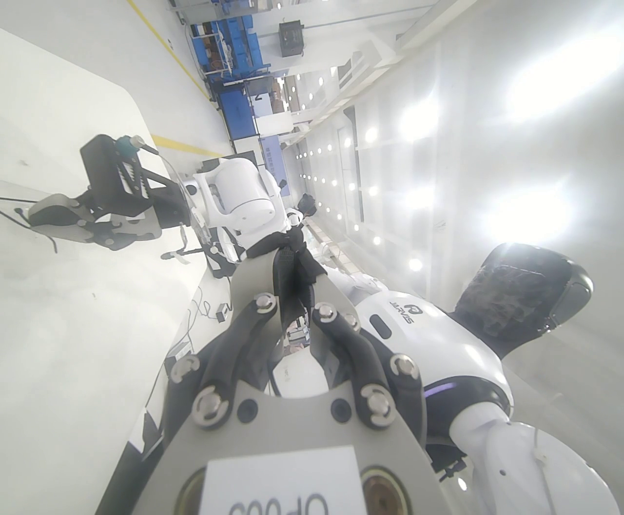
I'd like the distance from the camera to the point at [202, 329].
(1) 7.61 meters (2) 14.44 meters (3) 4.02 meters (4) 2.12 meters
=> 4
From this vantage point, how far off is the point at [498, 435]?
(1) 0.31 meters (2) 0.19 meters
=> 1
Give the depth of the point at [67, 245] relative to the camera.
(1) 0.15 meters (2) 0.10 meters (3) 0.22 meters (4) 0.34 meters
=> 4
